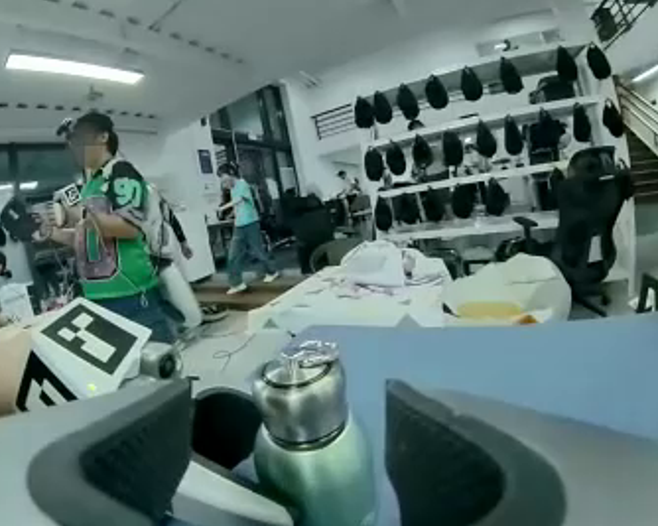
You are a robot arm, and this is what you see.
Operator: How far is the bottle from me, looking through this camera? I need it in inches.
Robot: 5.7 inches
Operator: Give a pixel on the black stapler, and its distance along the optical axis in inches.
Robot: No black stapler visible
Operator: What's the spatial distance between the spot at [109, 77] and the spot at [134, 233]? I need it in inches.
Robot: 73.2 inches
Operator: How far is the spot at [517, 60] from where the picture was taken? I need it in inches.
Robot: 68.5 inches
